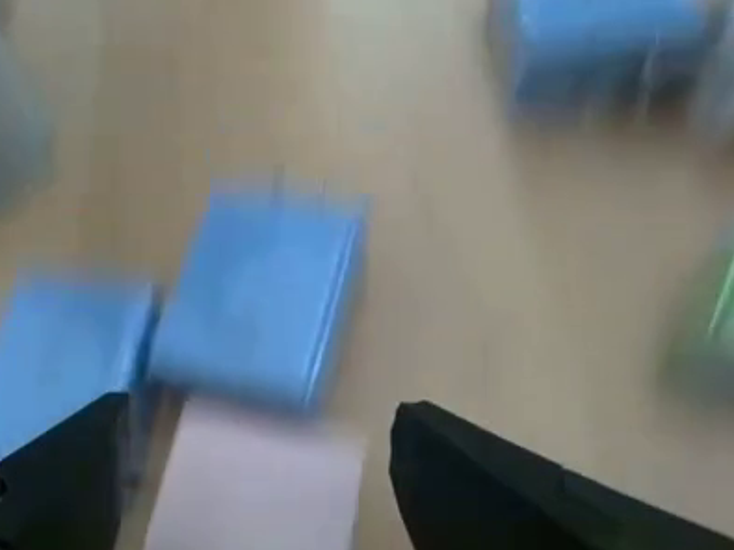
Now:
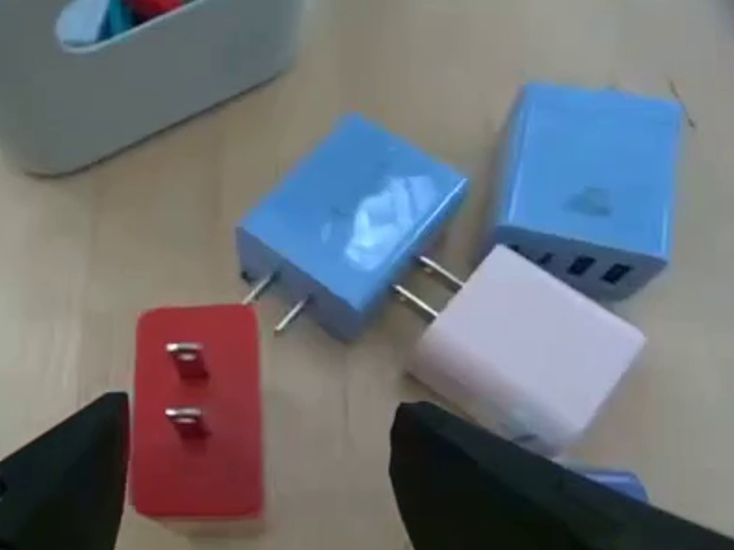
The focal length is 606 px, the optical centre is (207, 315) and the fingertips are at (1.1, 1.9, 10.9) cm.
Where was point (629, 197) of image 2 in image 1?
[279, 320]
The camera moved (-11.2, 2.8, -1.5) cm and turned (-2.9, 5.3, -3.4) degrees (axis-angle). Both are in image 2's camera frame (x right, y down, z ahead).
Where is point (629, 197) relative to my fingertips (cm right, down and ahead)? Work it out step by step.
In image 1: (279, 320)
Lens distortion: small
Without the rotation = (279, 320) rotated by (2.9, -5.3, 3.4) degrees = (223, 292)
Disparity in x = 223 - 629 = -406 px
Pixels from centre = 223 - 207 = 16 px
Depth = (focal length * move right - pixels from centre * move ahead) / disparity = (606 * (-11.2) - 16 * (-1.5)) / (-406) = (-6787.2 - (-24)) / (-406) = -6763.2 / (-406) = 16.7 cm
Right of the camera ≈ 11.8 cm
Down from the camera ≈ -3.3 cm
From the fingertips = (right, down, depth) - fingertips = (11.8, -3.3, 16.7) - (1.1, 1.9, 10.9) = (10.7, -5.2, 5.8) cm
Would the fingertips close on that exact spot? no
